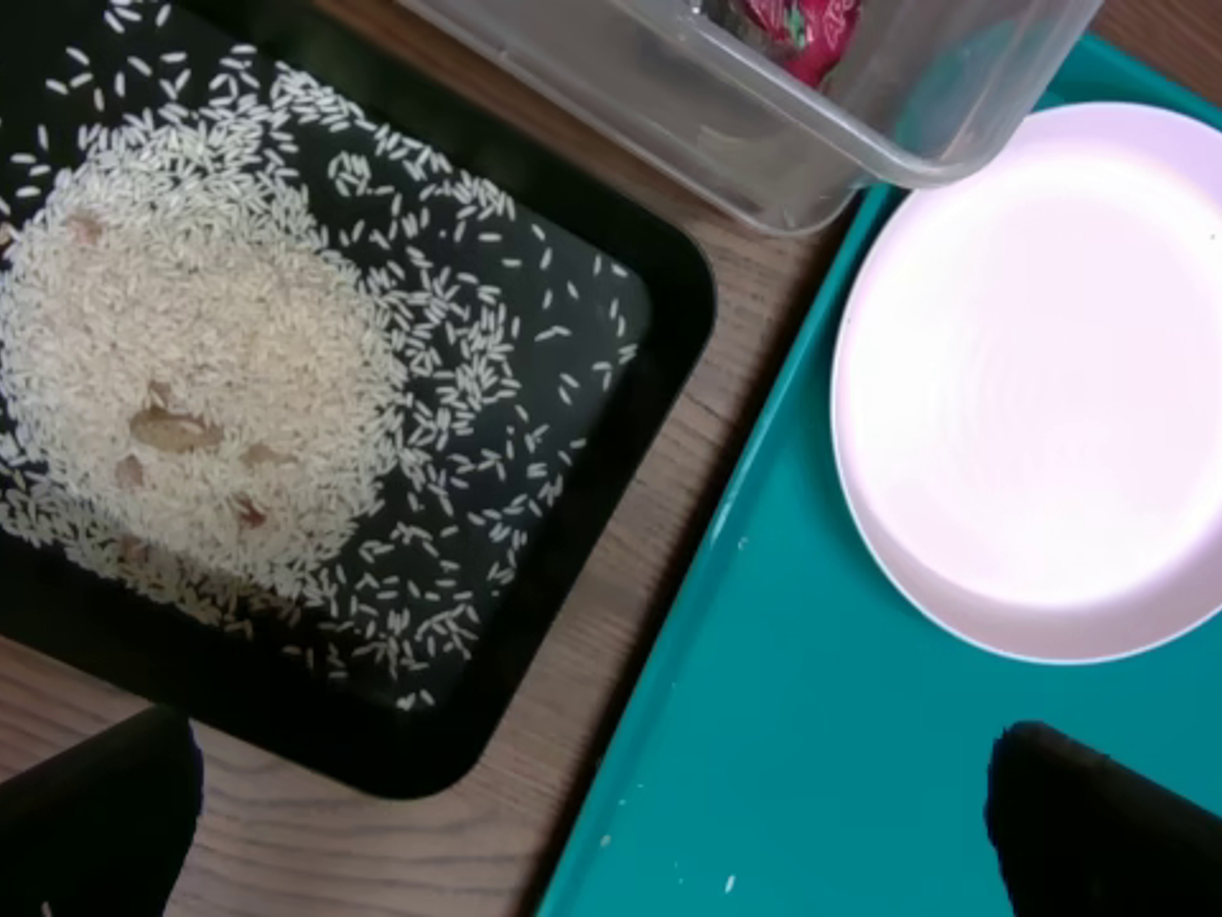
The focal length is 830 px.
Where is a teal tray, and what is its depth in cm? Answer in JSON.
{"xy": [785, 801], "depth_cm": 30.1}
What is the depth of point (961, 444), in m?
0.288
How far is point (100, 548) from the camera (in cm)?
25.7
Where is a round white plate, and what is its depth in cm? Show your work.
Position in the image: (1090, 352)
Edge pixels: (1087, 105), (1087, 661)
Size in pixels = 661 - 105 = 556 px
Actual size ≈ 18.7 cm
Depth = focal length × actual size / size in pixels = 830 × 18.7 / 556 = 27.9 cm
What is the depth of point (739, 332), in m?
0.280
